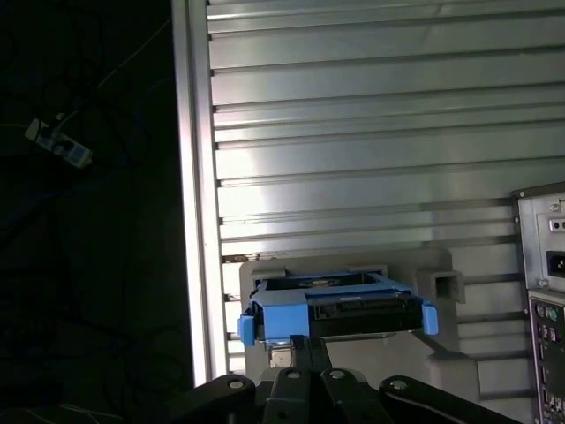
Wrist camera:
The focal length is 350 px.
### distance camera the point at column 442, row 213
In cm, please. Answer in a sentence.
The point at column 442, row 213 appears at a camera distance of 36.6 cm.

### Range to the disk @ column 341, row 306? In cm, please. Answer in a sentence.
From the viewpoint of this photo, the disk @ column 341, row 306 is 20.9 cm away.

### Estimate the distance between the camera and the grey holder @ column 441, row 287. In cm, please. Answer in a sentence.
In camera coordinates, the grey holder @ column 441, row 287 has a depth of 33.9 cm.

